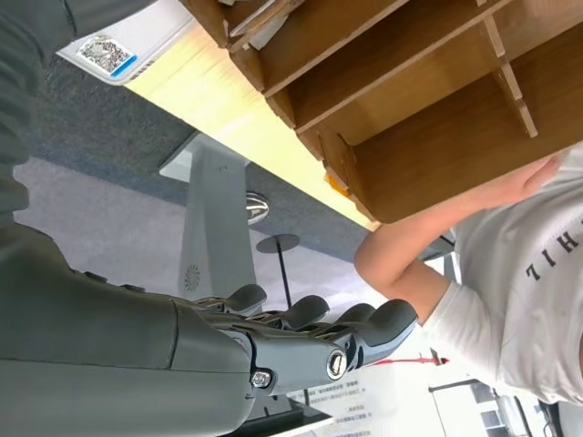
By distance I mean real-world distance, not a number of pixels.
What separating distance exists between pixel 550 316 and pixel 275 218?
5.341ft

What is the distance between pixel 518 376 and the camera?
63.2 centimetres

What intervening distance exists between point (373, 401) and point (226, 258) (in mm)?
3661

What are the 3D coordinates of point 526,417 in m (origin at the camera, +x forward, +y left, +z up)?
(1.462, -0.892, -0.755)

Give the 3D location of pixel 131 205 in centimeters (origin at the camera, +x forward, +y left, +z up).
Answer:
(179.0, 73.1, 6.0)

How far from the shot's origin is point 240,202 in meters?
1.481

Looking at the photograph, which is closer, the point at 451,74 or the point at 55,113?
the point at 451,74

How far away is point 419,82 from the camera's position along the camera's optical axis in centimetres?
23.0

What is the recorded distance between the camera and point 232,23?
7.05 inches

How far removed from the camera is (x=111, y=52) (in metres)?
0.222

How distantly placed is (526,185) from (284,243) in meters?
2.102

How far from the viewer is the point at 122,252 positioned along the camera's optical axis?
2.176m

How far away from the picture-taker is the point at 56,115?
1257 millimetres

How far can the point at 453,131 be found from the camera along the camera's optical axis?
231 millimetres

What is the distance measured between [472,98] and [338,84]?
0.090 m

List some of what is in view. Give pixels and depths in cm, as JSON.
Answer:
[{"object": "QR label", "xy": [111, 50], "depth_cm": 22.2}]

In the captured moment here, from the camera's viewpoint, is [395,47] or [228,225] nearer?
[395,47]

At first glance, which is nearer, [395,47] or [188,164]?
[395,47]
